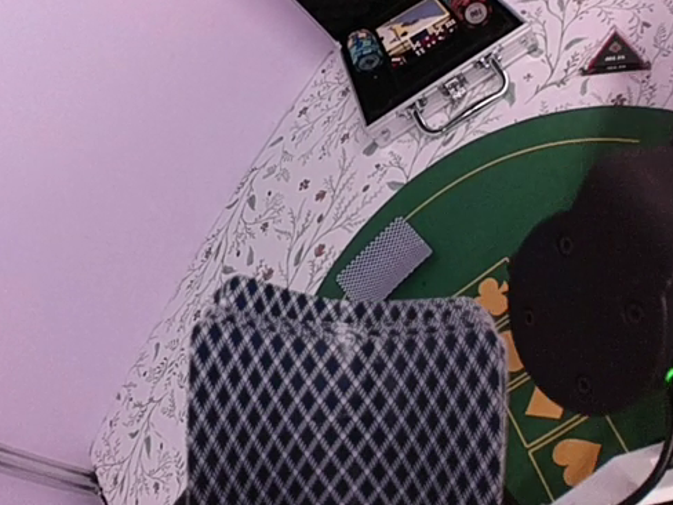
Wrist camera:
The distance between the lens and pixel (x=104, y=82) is 50.2 cm.
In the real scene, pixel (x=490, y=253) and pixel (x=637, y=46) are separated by 24.2 cm, point to point.
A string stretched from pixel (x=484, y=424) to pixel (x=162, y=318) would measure 63.1 cm.
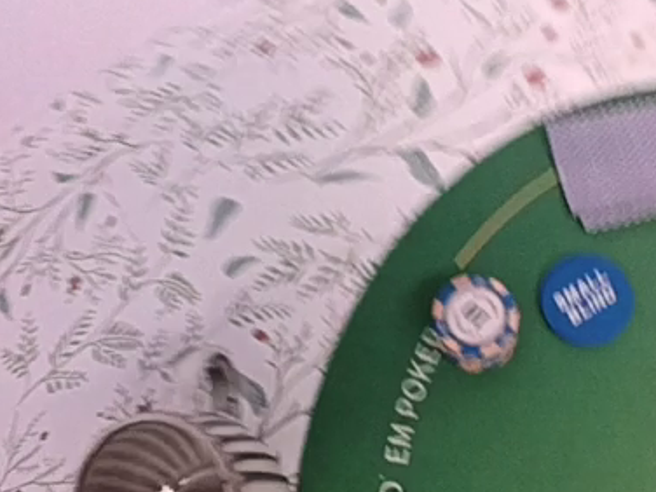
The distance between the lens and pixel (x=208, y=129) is 41.0 cm.
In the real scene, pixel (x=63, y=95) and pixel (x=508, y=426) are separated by 44.4 cm, point to point.
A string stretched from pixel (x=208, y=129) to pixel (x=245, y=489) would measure 26.2 cm.
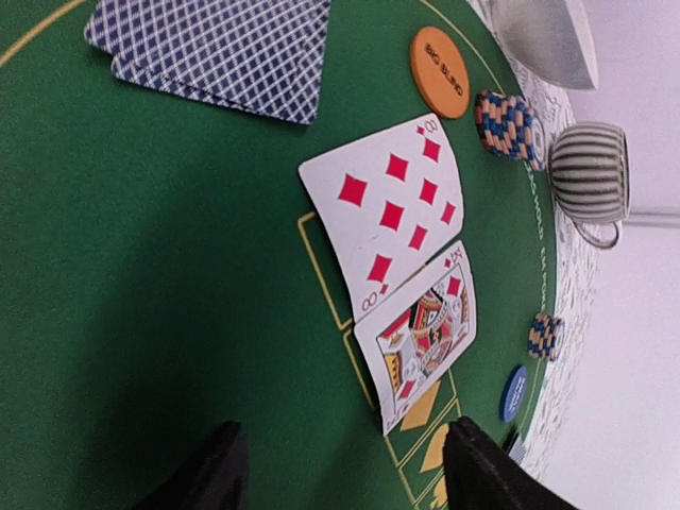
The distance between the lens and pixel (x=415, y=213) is 14.5 cm.
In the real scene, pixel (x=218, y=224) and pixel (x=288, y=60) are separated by 5.4 cm, point to point.
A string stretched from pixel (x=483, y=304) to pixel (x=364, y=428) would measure 10.8 cm.
